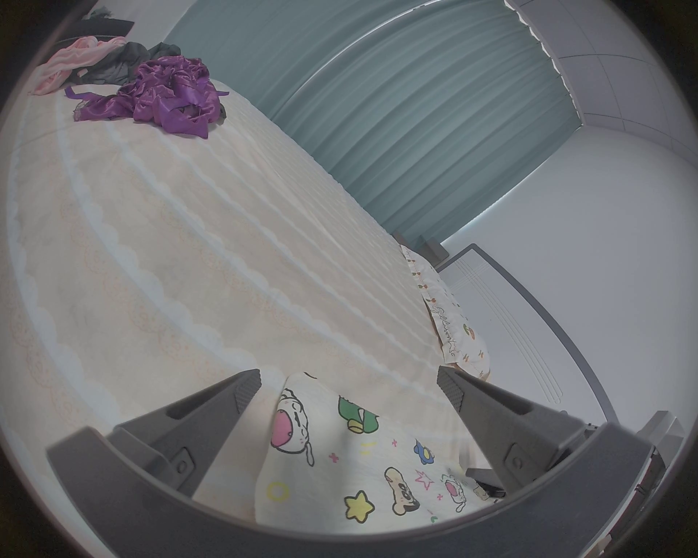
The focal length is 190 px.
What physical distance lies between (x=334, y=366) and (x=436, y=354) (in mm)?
393

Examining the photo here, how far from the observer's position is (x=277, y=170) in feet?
1.35

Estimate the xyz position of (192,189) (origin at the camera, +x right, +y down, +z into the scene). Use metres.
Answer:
(-0.181, -0.105, 0.168)

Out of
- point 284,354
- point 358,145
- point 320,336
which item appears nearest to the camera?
point 284,354

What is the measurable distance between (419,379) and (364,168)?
136.3 cm

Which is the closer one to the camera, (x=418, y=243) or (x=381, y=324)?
(x=381, y=324)

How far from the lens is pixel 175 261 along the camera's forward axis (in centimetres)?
11.8

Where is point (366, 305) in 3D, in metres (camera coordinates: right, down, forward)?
(0.034, 0.046, 0.333)

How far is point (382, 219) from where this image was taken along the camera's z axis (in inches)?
58.02

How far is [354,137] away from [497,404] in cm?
148.9

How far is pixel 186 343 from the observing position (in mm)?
97

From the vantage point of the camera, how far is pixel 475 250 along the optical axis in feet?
3.93

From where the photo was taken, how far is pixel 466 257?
122.5cm

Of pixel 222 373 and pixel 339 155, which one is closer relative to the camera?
pixel 222 373

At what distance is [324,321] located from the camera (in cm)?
21.9

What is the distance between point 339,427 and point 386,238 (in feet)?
3.19

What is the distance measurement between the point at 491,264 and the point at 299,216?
1.22 m

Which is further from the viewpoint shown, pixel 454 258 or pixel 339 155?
pixel 454 258

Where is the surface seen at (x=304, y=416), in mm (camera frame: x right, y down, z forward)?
(-31, 98, 115)

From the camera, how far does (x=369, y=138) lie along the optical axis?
1125 millimetres

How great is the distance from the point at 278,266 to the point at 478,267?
4.247 ft

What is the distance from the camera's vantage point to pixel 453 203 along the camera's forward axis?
1.38m

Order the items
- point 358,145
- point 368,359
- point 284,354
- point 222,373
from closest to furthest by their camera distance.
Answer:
point 222,373 < point 284,354 < point 368,359 < point 358,145
